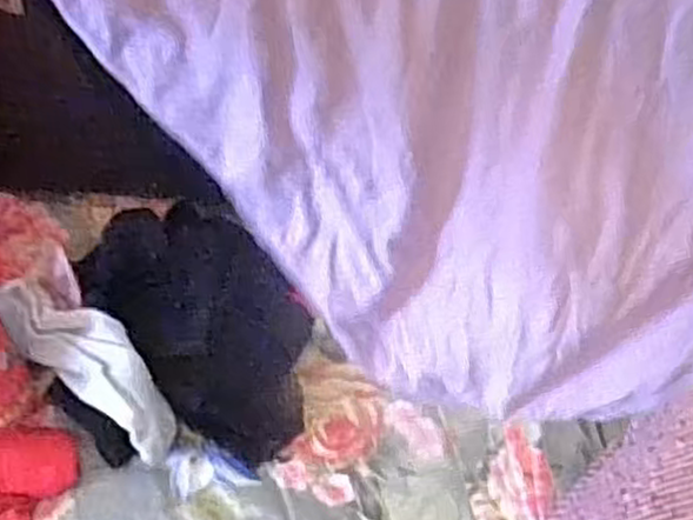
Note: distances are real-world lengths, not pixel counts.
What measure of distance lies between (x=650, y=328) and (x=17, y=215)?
0.484 meters

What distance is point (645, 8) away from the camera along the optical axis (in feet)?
1.052

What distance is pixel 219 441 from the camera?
22.49 inches

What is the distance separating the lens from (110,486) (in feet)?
1.827

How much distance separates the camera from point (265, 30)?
1.134ft

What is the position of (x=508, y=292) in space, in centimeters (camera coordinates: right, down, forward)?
(8.2, 1.6, 41.7)

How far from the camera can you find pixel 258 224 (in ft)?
1.465

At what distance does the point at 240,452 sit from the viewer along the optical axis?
56.7 centimetres

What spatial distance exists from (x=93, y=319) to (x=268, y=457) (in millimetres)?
138

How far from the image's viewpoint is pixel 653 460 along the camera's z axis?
19.11 inches

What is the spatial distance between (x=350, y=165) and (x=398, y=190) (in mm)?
23

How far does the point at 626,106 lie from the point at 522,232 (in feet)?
0.241

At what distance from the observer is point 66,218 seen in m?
0.693

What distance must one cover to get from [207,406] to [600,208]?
1.028 ft

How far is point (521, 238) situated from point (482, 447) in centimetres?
21.1

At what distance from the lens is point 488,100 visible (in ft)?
1.192

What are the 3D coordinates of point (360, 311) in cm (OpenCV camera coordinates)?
(0.9, 2.8, 45.0)

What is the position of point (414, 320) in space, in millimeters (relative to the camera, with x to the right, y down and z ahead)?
(38, 33, 461)
